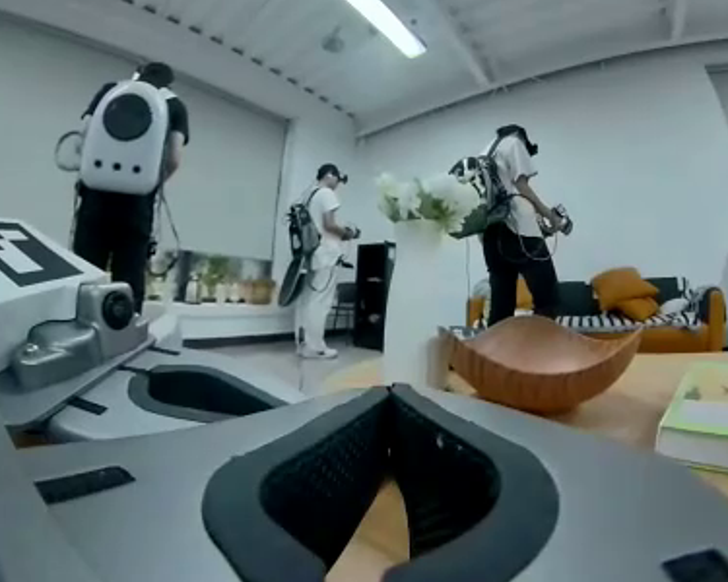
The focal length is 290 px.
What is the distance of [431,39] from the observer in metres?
1.98

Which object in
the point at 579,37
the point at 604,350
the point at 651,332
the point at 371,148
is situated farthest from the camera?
the point at 371,148

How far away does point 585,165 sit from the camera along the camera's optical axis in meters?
1.90

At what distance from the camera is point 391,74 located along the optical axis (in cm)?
253.5

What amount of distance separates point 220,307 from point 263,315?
41.8 centimetres

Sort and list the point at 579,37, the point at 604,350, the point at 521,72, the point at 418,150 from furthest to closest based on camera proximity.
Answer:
the point at 418,150
the point at 521,72
the point at 579,37
the point at 604,350

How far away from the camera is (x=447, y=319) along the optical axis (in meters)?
2.68

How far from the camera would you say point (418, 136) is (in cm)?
297.3

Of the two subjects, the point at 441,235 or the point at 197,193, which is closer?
the point at 441,235

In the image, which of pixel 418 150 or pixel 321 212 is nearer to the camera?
pixel 321 212

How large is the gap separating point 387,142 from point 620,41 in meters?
2.71

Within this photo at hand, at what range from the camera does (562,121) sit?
6.518ft

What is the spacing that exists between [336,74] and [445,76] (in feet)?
3.80

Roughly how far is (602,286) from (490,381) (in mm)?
2027

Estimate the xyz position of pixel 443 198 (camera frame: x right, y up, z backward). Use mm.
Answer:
(101, 116, -349)

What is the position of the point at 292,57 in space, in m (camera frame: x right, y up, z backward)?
(-0.764, 2.273, -2.322)

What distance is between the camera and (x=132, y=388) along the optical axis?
0.10 metres

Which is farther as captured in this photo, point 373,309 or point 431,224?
point 373,309

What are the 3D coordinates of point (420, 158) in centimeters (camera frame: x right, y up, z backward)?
(60.9, 144.9, -294.5)

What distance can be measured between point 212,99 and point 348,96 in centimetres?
151.5

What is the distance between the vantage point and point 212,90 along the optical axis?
237.0 centimetres

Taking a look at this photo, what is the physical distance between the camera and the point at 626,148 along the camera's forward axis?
5.450 ft

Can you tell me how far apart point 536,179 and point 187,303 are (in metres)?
3.22
